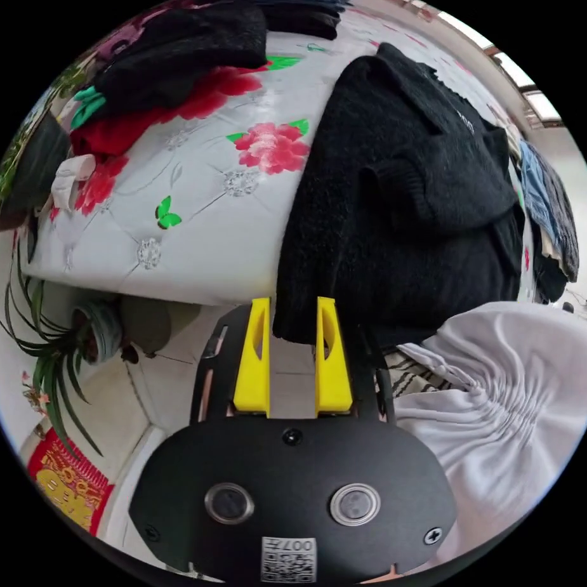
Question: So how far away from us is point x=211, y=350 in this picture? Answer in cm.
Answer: Roughly 8 centimeters.

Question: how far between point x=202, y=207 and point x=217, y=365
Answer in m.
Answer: Roughly 0.15 meters in a straight line.

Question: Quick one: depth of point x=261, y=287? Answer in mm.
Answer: About 166 millimeters.

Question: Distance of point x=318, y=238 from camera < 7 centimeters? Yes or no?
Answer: no

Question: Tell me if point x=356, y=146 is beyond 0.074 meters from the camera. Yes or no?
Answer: yes

